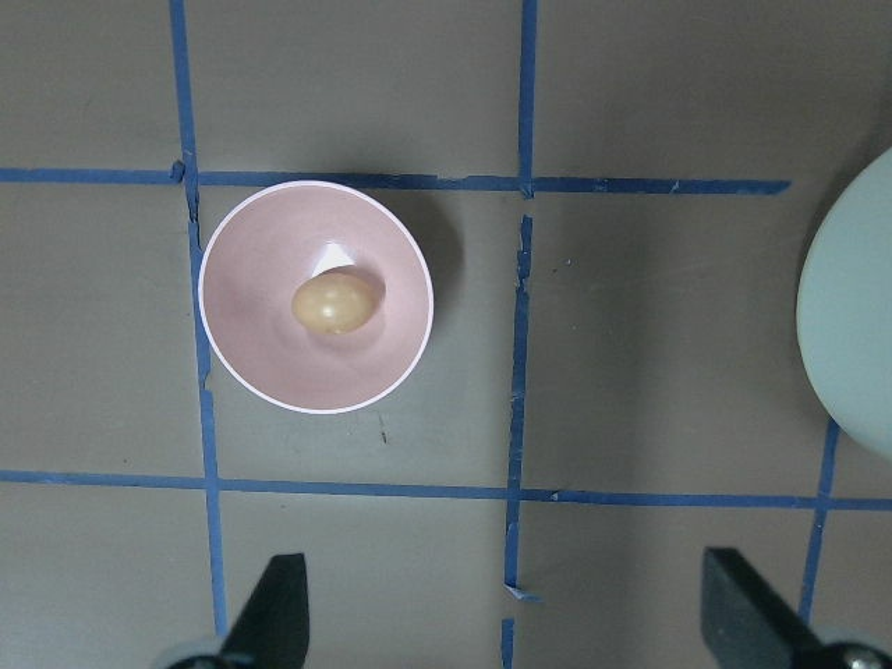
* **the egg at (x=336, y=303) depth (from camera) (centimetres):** 43.5
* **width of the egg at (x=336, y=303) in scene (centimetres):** 5.8
